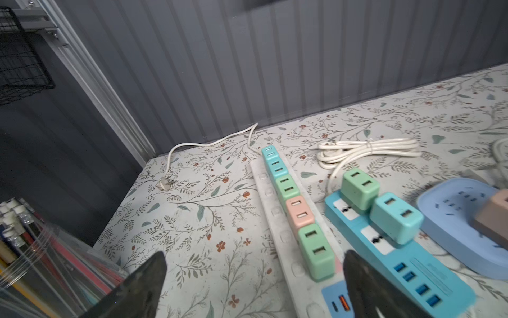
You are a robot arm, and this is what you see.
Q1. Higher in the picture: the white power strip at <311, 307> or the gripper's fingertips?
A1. In the picture, the gripper's fingertips appear higher than the white power strip at <311, 307>.

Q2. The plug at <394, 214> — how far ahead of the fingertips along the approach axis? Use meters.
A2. About 0.082 m.

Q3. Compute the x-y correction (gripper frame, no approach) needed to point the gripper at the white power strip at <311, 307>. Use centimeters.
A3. The gripper should go 6.1 cm right and 12.6 cm down.

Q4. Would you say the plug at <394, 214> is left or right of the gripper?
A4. I'm going with right.

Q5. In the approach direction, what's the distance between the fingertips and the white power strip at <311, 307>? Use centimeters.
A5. Something like 4.0 cm.

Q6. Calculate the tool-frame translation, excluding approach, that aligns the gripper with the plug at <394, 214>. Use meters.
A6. The alignment correction needed for the plug at <394, 214> in the gripper's own frame is 0.151 m right and 0.047 m down.

